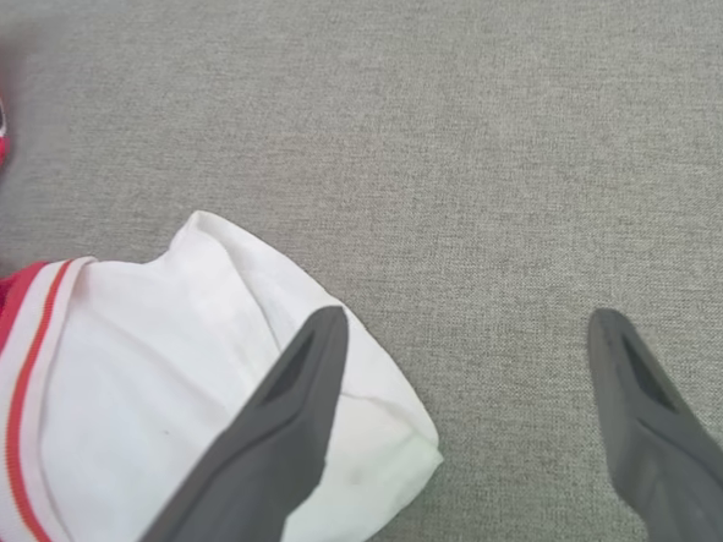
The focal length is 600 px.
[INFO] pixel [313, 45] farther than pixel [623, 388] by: 8 inches
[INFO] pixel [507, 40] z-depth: 10 inches
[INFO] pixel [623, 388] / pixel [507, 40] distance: 8 inches
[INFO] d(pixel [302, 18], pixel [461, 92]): 4 inches
